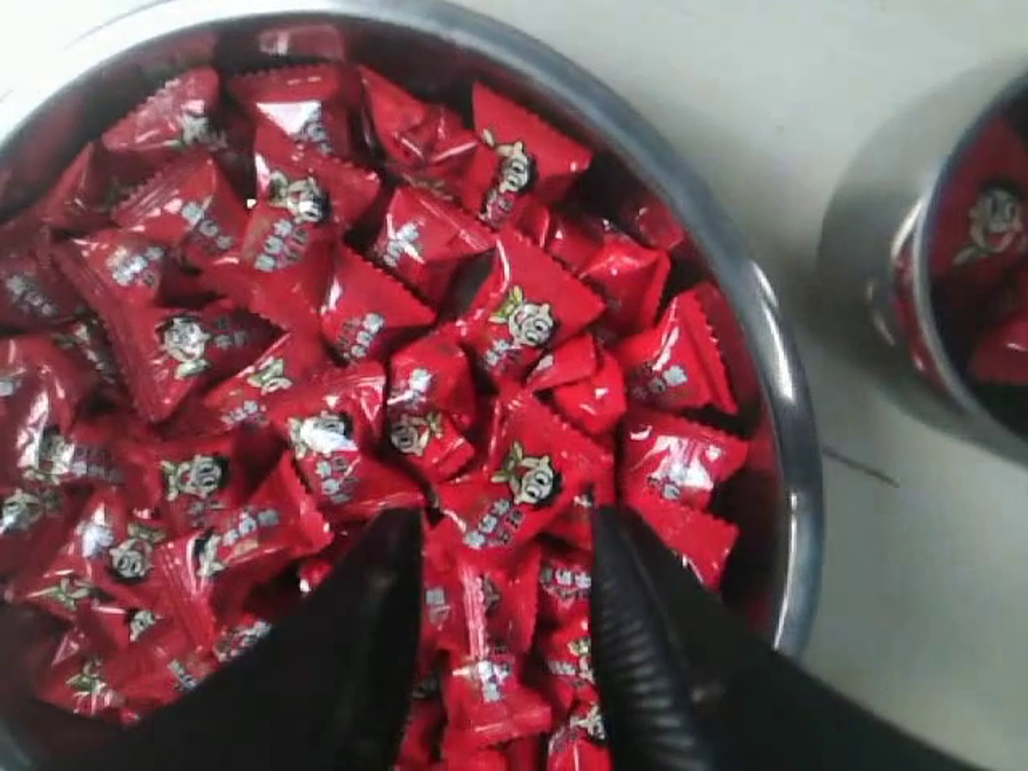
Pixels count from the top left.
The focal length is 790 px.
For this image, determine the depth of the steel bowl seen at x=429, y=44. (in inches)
I'd say 6.6 in.
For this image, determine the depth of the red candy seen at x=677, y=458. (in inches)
I'd say 7.2 in.
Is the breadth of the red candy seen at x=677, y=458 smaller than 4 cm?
yes
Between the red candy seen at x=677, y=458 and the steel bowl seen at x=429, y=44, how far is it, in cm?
Roughly 10.7 cm.
